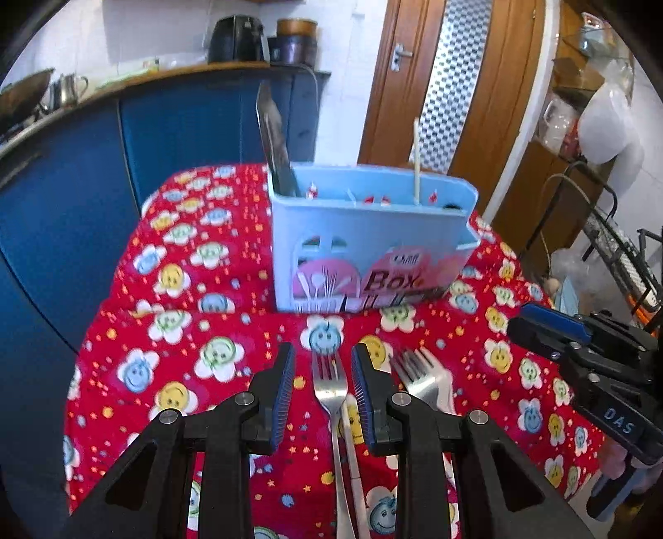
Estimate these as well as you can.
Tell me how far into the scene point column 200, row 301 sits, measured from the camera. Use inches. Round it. Roughly 9 inches from the viewpoint.
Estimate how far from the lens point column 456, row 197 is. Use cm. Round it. Around 23 centimetres.
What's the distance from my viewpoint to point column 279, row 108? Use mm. Depth: 925 millimetres.
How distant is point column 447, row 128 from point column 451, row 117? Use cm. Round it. My estimate is 7 centimetres.
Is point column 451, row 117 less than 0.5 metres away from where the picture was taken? no
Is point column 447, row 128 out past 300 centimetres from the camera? no
